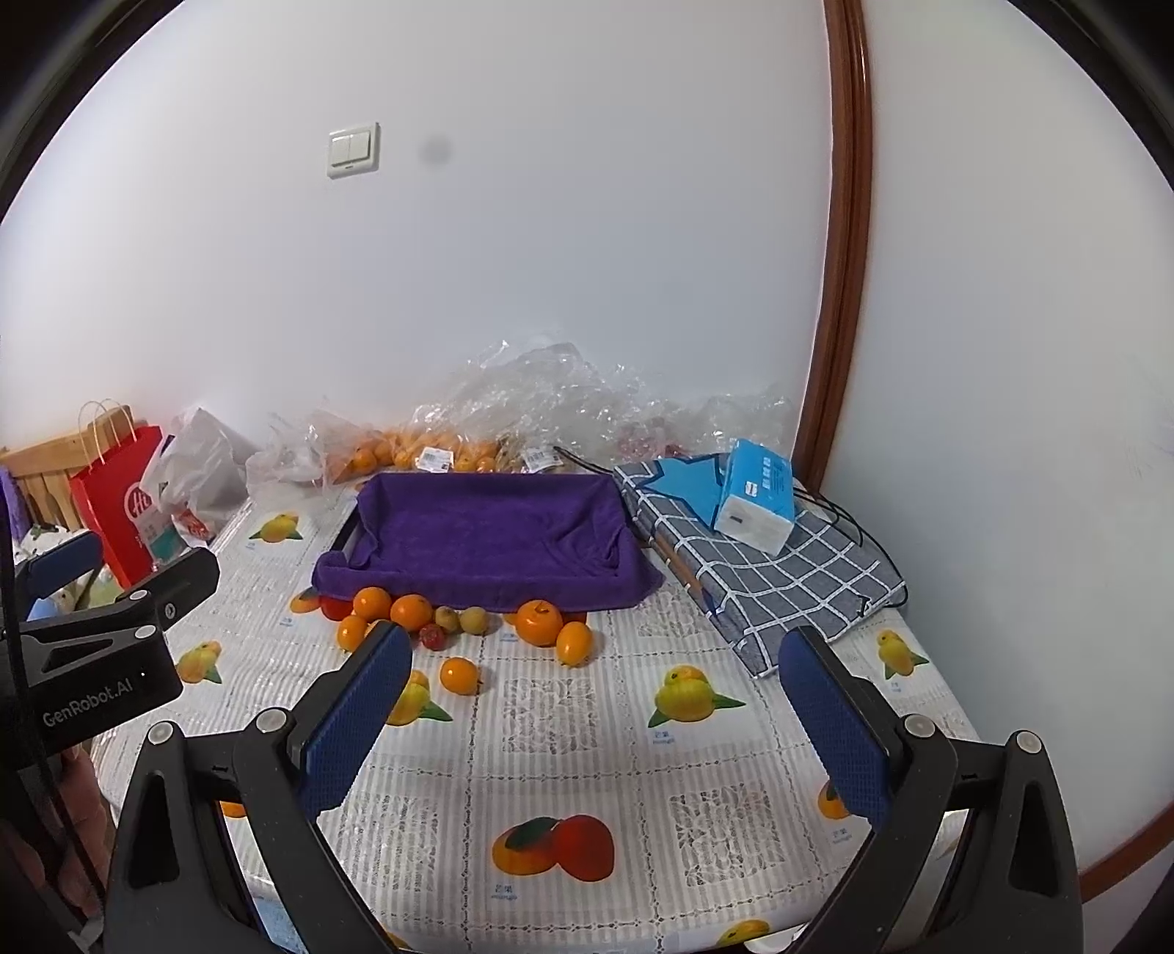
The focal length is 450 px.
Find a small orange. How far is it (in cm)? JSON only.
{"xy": [540, 621], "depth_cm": 39.1}
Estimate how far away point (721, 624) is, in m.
0.413
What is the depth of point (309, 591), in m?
0.426
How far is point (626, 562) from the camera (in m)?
0.468
